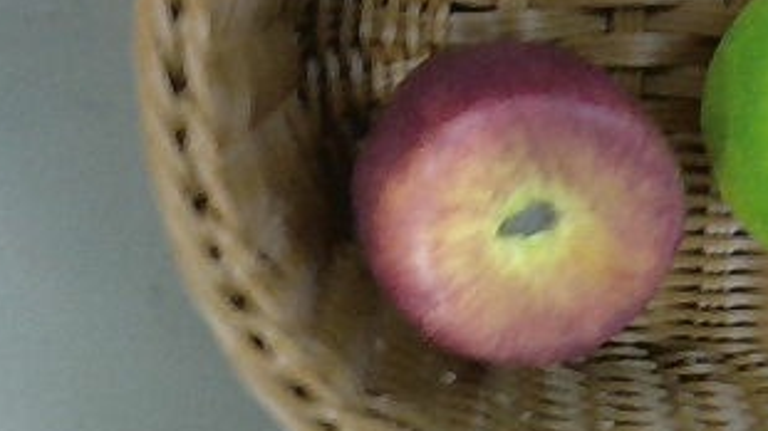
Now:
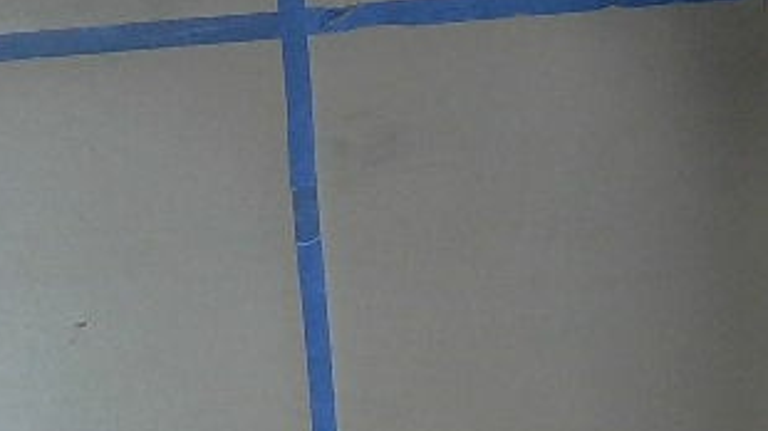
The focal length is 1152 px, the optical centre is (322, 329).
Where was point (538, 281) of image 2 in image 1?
out of view
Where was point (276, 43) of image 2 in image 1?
out of view
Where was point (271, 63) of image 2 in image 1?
out of view
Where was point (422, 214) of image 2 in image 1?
out of view
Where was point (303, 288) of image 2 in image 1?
out of view
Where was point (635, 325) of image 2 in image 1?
out of view
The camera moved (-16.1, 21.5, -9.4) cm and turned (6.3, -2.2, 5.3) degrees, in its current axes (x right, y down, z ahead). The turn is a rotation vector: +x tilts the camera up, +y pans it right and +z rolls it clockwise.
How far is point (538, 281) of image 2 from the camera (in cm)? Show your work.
Match in image 1: out of view, so can't triangulate
Depth: about 46.3 cm
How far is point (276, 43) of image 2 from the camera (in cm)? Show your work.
Match in image 1: out of view, so can't triangulate
Depth: about 43.4 cm
